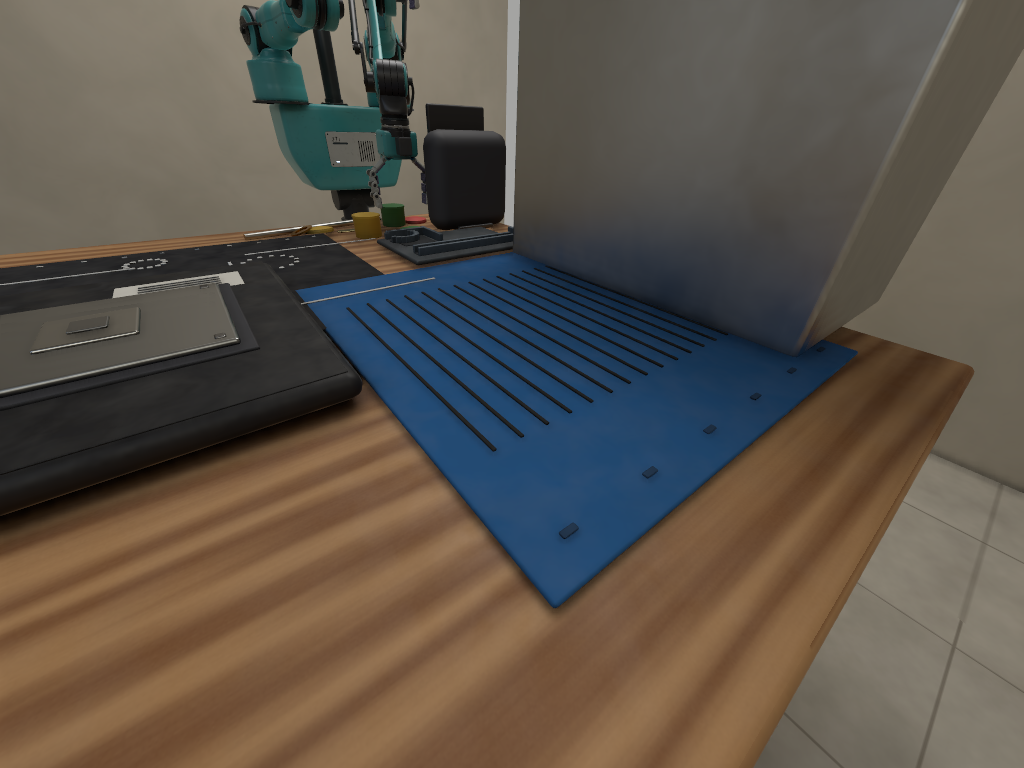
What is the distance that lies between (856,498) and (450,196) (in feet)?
3.079

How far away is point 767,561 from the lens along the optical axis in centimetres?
24.9

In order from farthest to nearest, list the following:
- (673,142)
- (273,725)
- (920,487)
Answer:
1. (920,487)
2. (673,142)
3. (273,725)

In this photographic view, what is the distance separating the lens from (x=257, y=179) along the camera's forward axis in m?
2.102

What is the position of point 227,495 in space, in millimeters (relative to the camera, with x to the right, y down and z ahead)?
(-206, 81, 281)

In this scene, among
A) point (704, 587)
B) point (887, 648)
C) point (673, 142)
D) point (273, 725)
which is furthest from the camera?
point (887, 648)

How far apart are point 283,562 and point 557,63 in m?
0.730

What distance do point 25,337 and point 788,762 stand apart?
50.37 inches

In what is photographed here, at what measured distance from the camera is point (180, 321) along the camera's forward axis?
16.16 inches

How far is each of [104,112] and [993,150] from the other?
10.685ft

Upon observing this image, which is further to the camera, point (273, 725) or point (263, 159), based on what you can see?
point (263, 159)

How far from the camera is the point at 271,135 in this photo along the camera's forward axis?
2.056m

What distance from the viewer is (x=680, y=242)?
532mm

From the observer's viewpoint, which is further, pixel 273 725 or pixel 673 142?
pixel 673 142

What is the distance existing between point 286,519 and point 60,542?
0.134 metres

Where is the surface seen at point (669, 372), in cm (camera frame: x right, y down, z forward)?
(17.4, -1.3, 42.9)

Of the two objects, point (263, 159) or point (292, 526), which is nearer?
point (292, 526)

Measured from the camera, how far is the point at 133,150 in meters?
1.785

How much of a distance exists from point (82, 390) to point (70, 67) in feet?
7.600

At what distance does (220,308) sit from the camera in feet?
1.449

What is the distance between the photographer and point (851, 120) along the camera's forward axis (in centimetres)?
36.5

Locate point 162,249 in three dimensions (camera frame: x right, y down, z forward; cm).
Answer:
(-71.7, -27.6, 79.6)

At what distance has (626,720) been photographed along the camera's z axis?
0.180 metres
